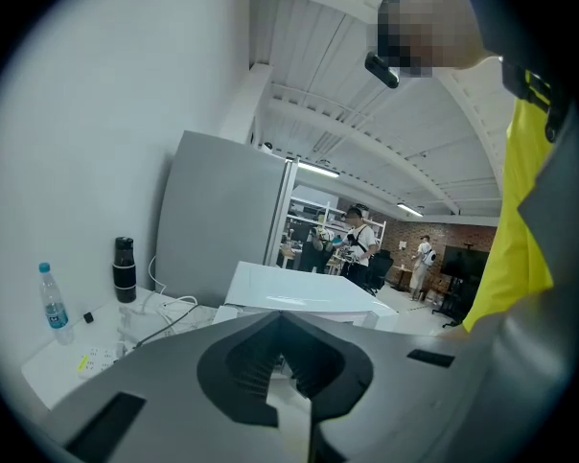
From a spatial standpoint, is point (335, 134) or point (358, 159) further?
point (358, 159)

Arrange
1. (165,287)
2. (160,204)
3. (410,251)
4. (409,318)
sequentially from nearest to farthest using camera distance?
1. (165,287)
2. (160,204)
3. (409,318)
4. (410,251)

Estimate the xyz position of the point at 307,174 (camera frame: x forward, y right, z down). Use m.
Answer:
(4.052, 0.517, -1.644)

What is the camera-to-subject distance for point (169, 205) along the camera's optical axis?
492 millimetres

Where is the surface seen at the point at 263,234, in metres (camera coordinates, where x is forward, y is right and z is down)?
(0.655, -0.121, 0.013)

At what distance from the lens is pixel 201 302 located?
1.875 feet

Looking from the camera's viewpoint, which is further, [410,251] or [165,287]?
[410,251]

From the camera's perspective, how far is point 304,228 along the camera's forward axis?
122.19 inches

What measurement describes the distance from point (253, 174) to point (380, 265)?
10.540 feet

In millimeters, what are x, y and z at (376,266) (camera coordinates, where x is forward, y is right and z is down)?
(2831, 1882, 734)

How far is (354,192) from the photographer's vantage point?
4281 millimetres

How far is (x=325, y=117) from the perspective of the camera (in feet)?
6.37

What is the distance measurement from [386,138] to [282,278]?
2.85 m

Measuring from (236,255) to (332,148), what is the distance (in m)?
3.10

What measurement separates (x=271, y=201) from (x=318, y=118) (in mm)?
2145

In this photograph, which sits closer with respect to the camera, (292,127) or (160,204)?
(160,204)

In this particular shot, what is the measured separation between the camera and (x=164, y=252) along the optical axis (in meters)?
0.50

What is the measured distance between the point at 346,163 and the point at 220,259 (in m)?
3.70

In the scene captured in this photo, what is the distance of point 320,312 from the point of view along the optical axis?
0.939ft

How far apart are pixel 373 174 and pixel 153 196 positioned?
4268 millimetres

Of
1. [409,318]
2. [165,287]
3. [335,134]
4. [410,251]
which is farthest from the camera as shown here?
[410,251]

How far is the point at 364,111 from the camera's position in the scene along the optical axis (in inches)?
63.07

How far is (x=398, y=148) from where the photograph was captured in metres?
2.06
